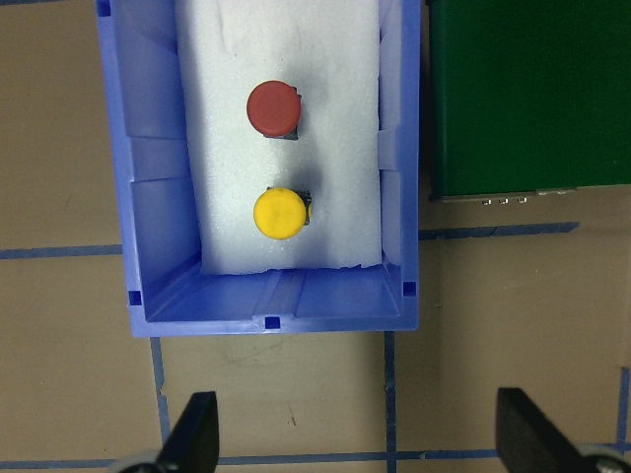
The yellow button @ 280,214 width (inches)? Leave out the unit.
1.6
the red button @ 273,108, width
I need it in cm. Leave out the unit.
3.8
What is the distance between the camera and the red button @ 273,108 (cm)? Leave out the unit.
31.7
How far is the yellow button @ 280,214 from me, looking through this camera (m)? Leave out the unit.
0.339
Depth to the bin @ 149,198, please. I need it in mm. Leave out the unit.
339
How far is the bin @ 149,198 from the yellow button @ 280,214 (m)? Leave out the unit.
0.098
